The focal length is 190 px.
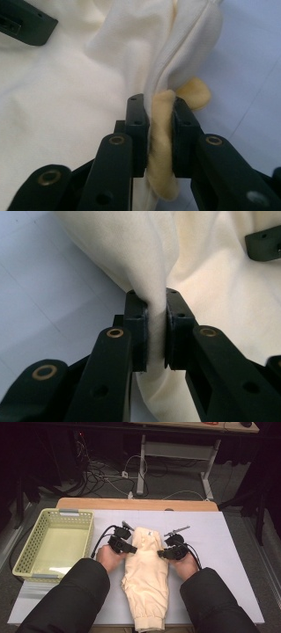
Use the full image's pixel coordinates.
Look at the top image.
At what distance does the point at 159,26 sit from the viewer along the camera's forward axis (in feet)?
0.317

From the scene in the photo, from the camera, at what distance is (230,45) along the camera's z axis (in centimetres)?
13.0

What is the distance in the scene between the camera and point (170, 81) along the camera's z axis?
0.087 meters

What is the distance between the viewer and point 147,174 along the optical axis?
0.274 ft

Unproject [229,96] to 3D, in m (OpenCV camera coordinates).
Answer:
(0.056, -0.006, 0.120)

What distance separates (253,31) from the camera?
0.430 feet

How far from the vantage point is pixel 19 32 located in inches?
4.01

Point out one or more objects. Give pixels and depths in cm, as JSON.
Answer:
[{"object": "garment", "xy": [42, 109], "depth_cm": 11.0}]

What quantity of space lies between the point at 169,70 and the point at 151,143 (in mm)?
32

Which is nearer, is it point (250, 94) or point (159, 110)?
point (159, 110)

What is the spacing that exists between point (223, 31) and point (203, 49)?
64 mm

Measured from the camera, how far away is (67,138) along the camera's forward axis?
0.103 meters

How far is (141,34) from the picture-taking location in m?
0.101

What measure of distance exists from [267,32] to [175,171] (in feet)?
0.384

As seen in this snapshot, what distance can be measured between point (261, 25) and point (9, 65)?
17.9 centimetres

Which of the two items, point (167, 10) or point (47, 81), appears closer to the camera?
point (167, 10)

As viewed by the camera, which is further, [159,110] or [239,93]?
[239,93]

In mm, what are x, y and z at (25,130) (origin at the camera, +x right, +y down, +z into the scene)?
(-66, 14, 108)
